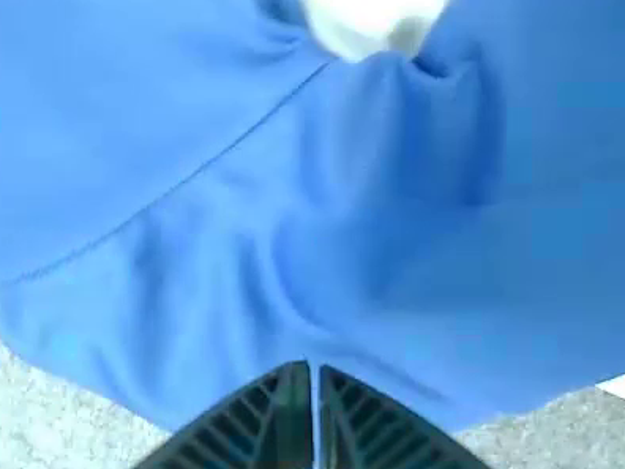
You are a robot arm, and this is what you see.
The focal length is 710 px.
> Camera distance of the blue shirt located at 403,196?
about 14.7 centimetres
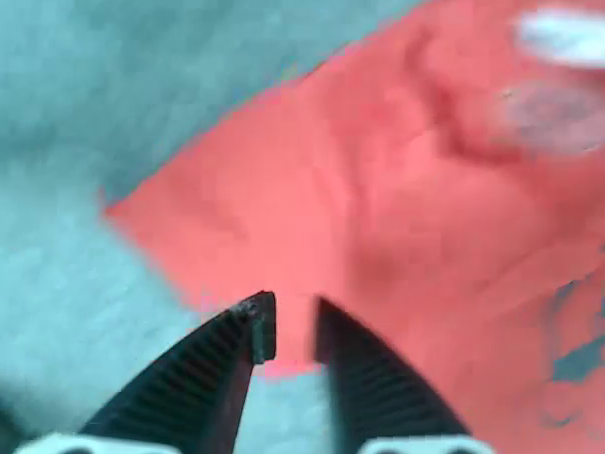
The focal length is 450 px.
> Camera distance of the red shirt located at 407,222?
about 17.5 centimetres
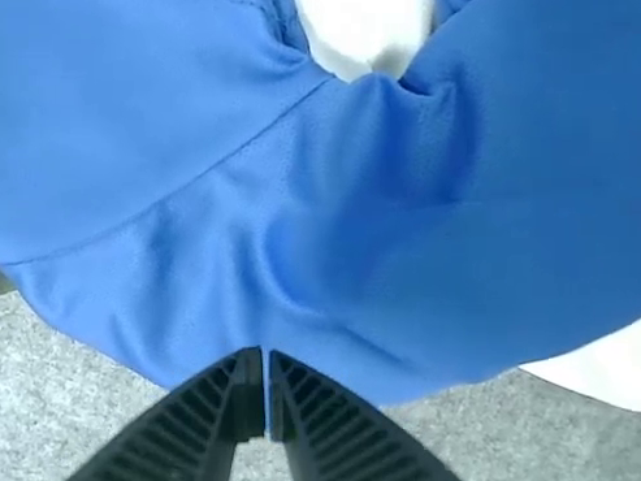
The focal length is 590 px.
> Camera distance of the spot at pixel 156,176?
about 16.0 centimetres
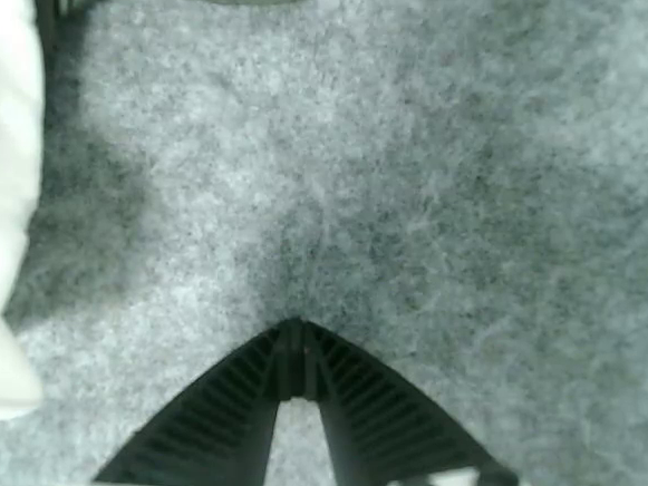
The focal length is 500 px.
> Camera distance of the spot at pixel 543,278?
about 11.6 centimetres
